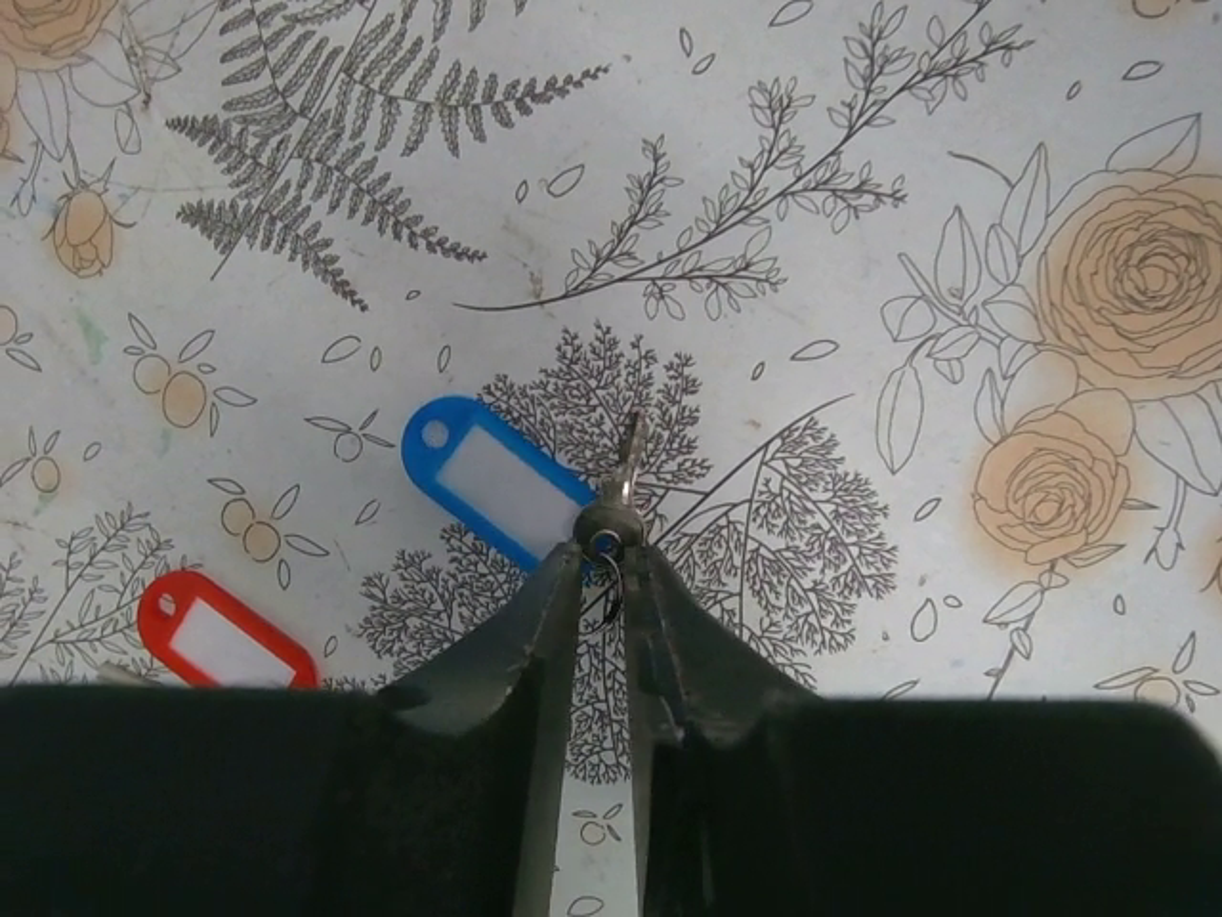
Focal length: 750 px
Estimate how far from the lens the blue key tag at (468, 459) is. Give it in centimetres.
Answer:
Maybe 15.7 centimetres.
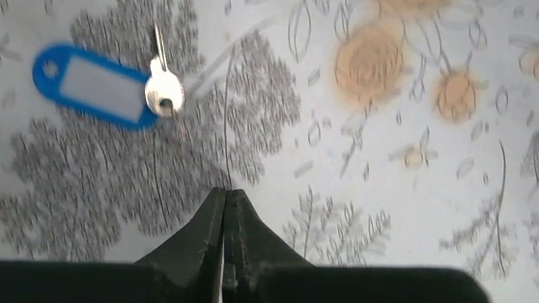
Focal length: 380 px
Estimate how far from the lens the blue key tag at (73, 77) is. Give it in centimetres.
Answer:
Maybe 13.9 centimetres.
